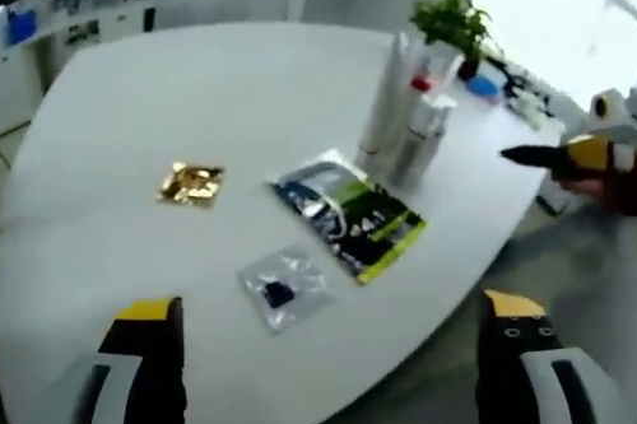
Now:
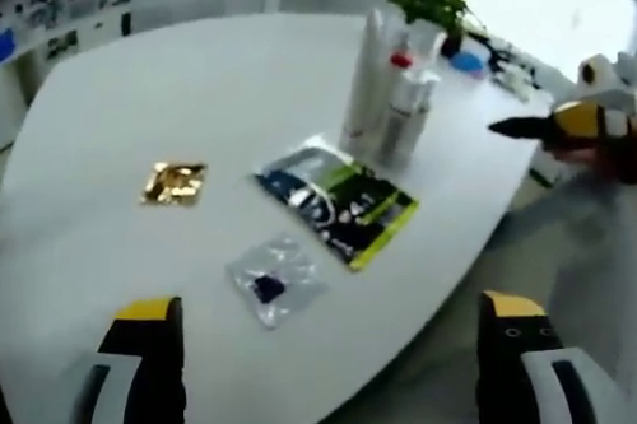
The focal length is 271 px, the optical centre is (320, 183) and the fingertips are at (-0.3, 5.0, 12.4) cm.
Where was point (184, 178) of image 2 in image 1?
[201, 180]
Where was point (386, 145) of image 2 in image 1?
[400, 165]
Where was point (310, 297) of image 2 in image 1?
[317, 306]
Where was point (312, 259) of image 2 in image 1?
[322, 269]
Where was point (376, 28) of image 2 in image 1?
[401, 52]
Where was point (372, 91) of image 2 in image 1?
[391, 112]
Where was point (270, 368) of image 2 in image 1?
[273, 371]
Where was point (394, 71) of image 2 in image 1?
[413, 95]
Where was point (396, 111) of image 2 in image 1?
[413, 133]
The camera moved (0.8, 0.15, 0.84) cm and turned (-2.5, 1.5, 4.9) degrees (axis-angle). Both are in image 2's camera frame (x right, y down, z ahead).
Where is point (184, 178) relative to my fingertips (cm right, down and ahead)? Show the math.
Same point in image 1: (201, 180)
Lens distortion: small
Without the rotation = (201, 180) rotated by (2.5, -1.5, -4.9) degrees = (192, 179)
Disparity in x = 192 − 184 = 8 px, too small to triangulate
Estimated depth ≈ 26.9 cm
Right of the camera ≈ -14.9 cm
Down from the camera ≈ -0.5 cm
From the fingertips = (right, down, depth) − fingertips = (-14.9, -0.5, 26.9) − (-0.3, 5.0, 12.4) = (-14.6, -5.5, 14.5) cm
Between the fingers? no
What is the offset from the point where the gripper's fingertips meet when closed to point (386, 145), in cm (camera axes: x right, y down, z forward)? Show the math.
Same point in image 1: (400, 165)
Lens distortion: small
Without the rotation = (400, 165) rotated by (2.5, -1.5, -4.9) degrees = (390, 147)
Disparity in x = 390 − 386 = 4 px, too small to triangulate
Estimated depth ≈ 31.1 cm
Right of the camera = (x − centre x) × depth / focal length = (386 − 320) × 31.1 / 271 = 7.6 cm
Down from the camera = (y − centre y) × depth / focal length = (145 − 183) × 31.1 / 271 = -4.4 cm
From the fingertips = (right, down, depth) − fingertips = (7.6, -4.4, 31.1) − (-0.3, 5.0, 12.4) = (7.9, -9.4, 18.7) cm
Between the fingers? no
